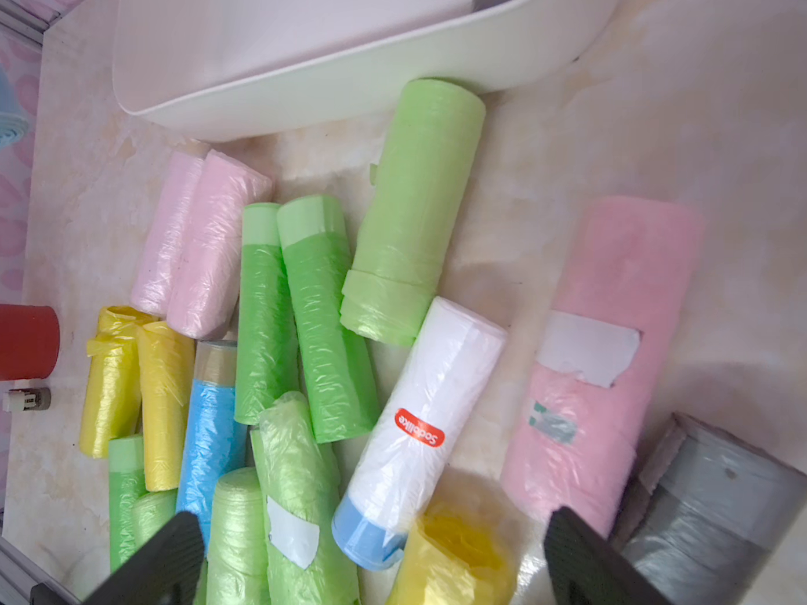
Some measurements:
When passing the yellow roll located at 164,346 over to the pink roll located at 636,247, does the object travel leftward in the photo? no
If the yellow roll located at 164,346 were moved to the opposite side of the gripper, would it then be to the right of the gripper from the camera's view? yes
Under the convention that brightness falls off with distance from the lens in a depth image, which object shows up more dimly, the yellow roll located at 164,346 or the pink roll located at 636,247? the yellow roll
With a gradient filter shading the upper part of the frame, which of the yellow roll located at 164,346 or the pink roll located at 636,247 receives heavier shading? the pink roll
